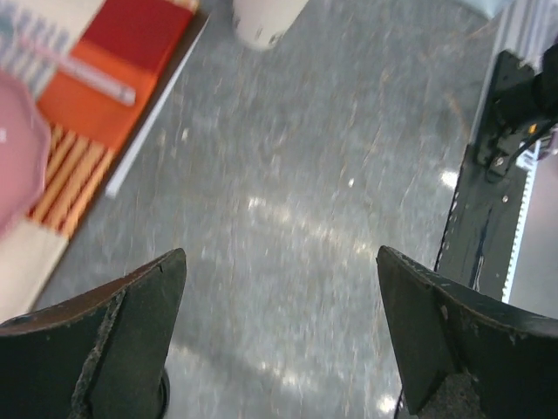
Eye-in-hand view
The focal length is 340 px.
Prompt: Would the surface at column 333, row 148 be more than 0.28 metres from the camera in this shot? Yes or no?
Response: yes

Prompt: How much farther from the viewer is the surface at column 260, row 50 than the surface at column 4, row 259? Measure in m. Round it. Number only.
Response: 0.10

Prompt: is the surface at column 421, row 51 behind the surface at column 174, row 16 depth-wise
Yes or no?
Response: yes

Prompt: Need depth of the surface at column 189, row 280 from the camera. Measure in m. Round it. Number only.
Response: 0.35

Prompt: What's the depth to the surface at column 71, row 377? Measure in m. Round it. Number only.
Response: 0.07

